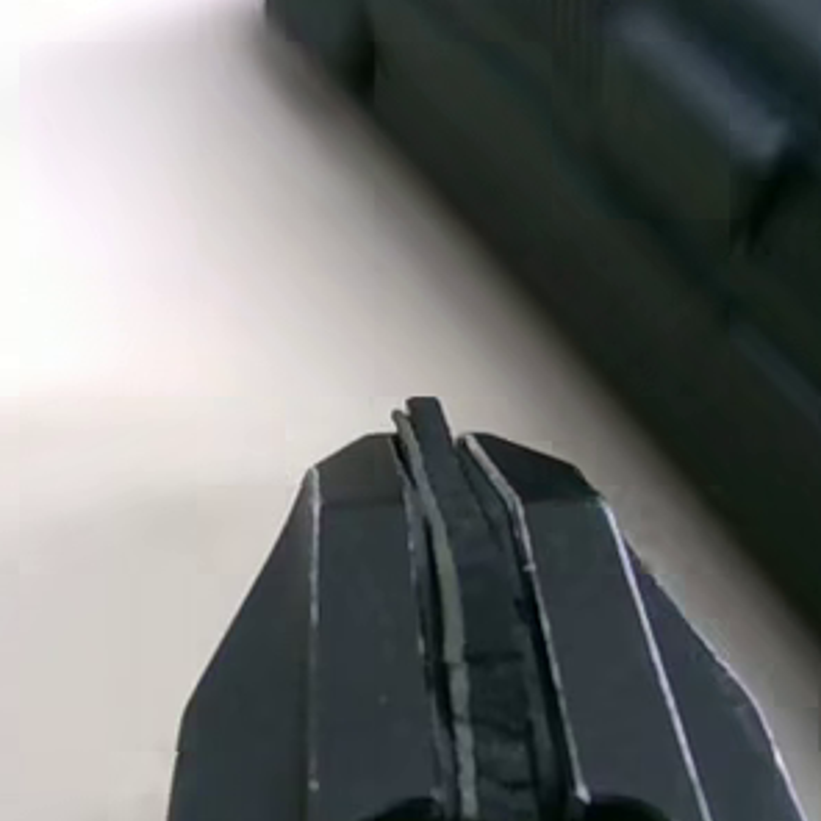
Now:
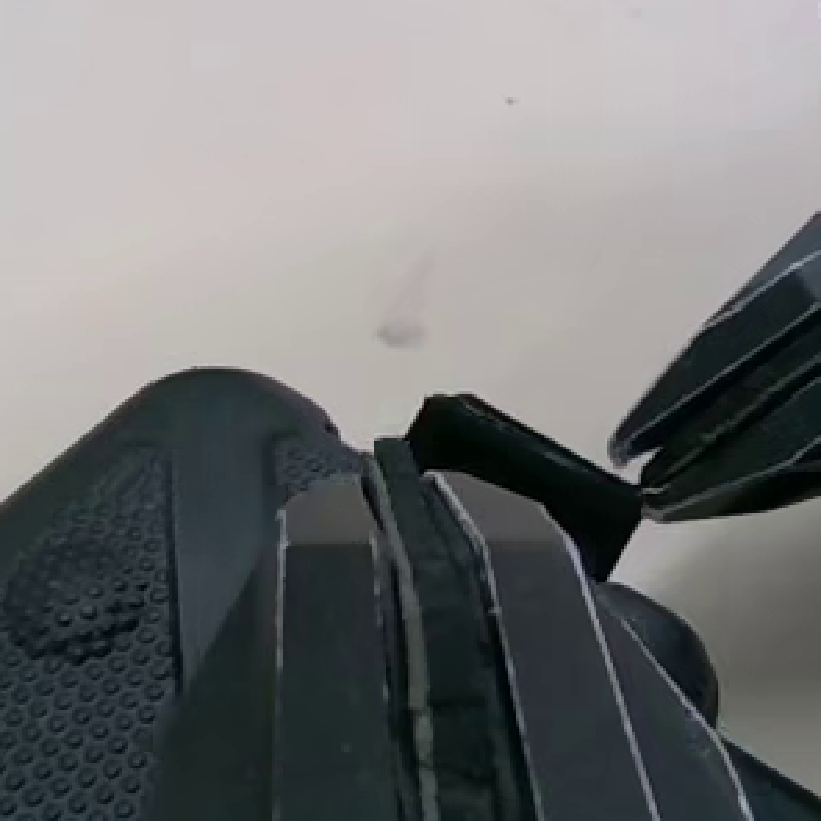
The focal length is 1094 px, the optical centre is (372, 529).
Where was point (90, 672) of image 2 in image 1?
out of view
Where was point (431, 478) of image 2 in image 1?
on the gripper
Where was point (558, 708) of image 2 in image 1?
on the gripper
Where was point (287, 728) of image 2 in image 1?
on the gripper
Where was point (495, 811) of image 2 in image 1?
on the gripper
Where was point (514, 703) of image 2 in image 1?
on the gripper
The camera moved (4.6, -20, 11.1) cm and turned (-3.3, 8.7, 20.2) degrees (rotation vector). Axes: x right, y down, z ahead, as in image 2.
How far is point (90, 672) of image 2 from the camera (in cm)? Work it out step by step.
In image 1: out of view, so can't triangulate
Estimated depth ≈ 10.4 cm
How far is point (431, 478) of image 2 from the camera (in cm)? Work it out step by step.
In image 1: it moves with the camera, so can't triangulate
Estimated depth ≈ 8.9 cm
